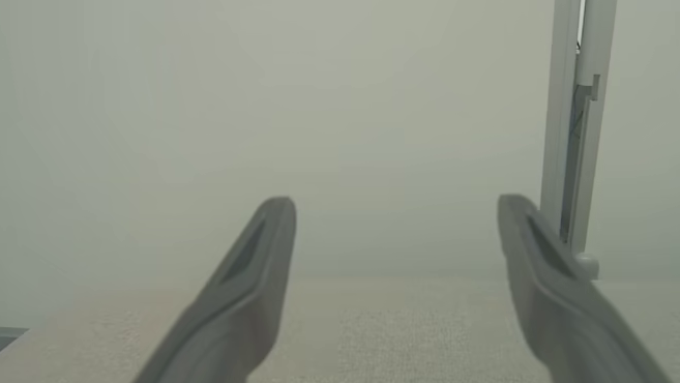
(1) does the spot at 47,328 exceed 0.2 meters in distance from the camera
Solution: yes
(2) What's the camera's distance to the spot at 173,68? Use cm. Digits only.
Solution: 71.3
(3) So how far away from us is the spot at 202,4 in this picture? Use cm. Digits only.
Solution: 67.1
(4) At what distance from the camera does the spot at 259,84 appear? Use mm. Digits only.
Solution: 696
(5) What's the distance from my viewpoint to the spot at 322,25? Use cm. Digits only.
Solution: 64.9
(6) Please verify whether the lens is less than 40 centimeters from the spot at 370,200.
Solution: no
